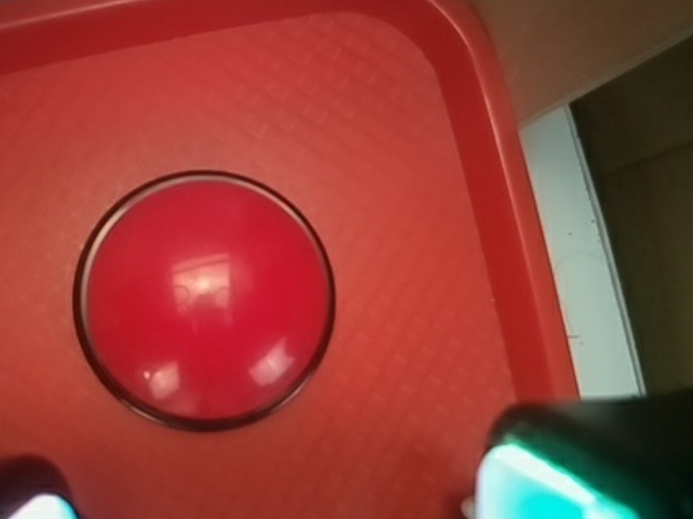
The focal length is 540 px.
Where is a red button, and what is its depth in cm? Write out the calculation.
Pixel: (234, 294)
Opposite edges: (76, 301), (332, 301)
Size in the image = 332 − 76 = 256 px
Physical size ≈ 7.6 cm
Distance = focal length × physical size / size in the image = 540 × 7.6 / 256 = 16.0 cm
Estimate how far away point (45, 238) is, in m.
0.17
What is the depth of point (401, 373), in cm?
19.2
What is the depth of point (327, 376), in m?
0.19
